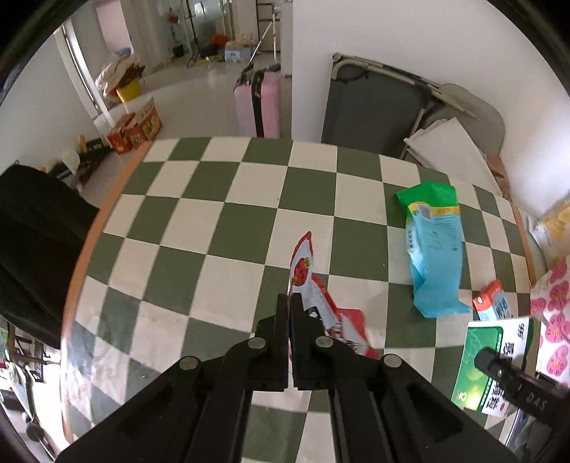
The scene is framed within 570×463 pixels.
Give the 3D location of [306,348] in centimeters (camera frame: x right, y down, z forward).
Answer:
(0.8, 4.2, 7.7)

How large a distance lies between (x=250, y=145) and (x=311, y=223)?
20.5cm

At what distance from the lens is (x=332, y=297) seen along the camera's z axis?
0.265 metres

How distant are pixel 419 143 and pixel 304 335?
94.8 cm

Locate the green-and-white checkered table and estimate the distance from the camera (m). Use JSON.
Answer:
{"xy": [228, 221], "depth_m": 0.314}

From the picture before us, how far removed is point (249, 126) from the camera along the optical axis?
111.9cm

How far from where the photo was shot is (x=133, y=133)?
1301 millimetres

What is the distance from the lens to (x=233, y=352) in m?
0.070

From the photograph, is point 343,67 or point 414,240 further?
point 343,67

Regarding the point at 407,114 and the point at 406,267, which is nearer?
the point at 406,267

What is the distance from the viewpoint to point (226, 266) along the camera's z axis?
28.4 centimetres

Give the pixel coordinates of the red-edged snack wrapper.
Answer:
(303, 271)

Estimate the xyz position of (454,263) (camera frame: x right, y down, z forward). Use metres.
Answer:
(0.239, 0.032, 0.242)

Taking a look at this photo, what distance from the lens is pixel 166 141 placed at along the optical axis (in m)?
0.410

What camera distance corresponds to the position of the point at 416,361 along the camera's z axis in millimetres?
221

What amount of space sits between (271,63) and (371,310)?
2920mm

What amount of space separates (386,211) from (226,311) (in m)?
0.281

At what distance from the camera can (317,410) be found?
202 mm

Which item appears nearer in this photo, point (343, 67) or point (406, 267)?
point (406, 267)
